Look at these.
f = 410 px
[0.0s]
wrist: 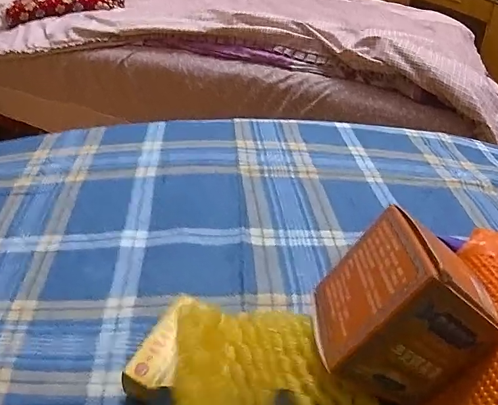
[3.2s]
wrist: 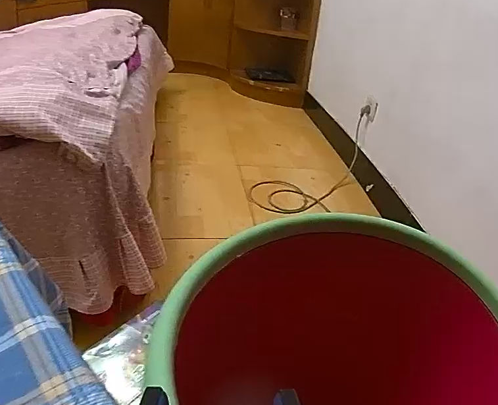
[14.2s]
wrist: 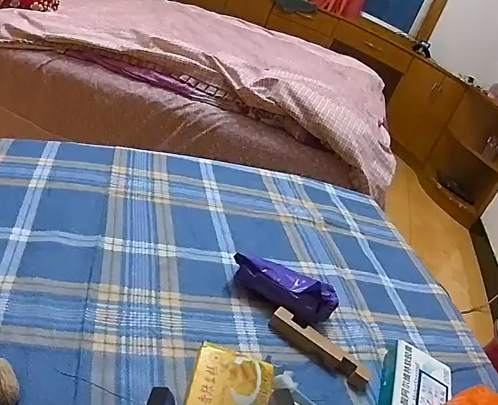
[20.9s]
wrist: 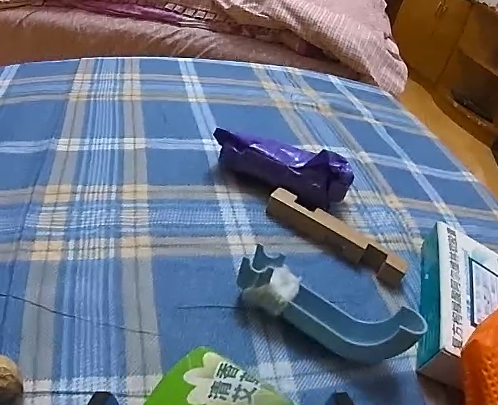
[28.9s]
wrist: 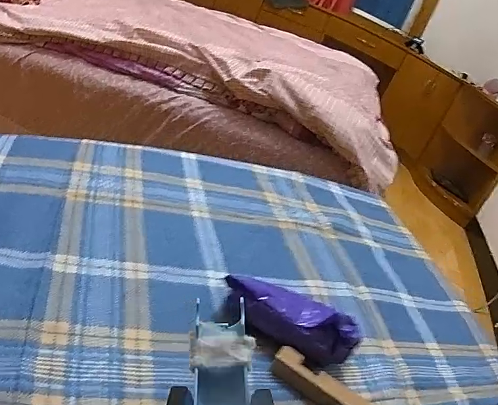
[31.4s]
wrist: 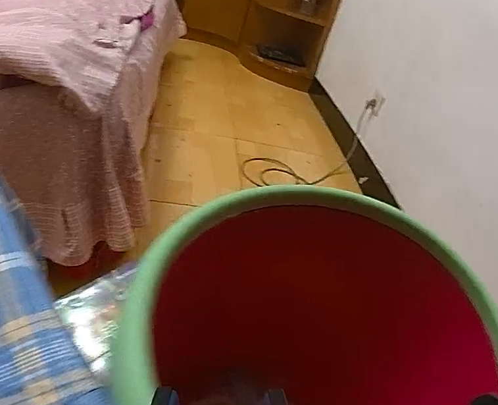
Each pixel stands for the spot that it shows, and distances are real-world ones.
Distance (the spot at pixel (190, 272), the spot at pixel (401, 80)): 1414 mm
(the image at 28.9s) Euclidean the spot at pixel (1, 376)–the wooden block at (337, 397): 152 mm
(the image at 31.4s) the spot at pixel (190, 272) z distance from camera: 219 mm
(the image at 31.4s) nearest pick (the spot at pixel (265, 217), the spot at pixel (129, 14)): The spot at pixel (265, 217)
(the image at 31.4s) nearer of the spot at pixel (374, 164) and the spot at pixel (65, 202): The spot at pixel (65, 202)
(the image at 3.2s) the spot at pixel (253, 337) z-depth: 283 mm
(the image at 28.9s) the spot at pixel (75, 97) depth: 867 mm
